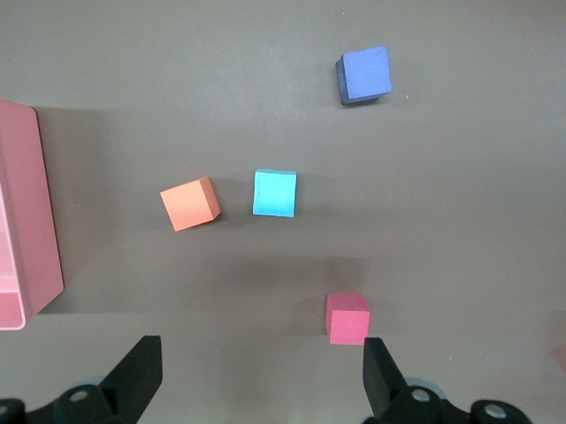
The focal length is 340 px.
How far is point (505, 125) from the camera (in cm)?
52.4
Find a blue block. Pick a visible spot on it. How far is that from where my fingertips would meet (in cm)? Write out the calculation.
Where the fingertips would meet: pixel (264, 345), depth ≈ 16.4 cm
Blue block: pixel (363, 70), depth ≈ 45.0 cm
Ahead = object depth - fingertip depth = 45.0 - 16.4 = 28.6 cm
Right of the fingertips ≈ 11.2 cm
Down from the fingertips ≈ -25.5 cm
Distance = √(ahead² + right² + down²) = √(28.6² + 11.2² + (-25.5)²) = 39.9 cm
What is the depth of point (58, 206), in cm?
54.6
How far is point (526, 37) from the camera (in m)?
0.50
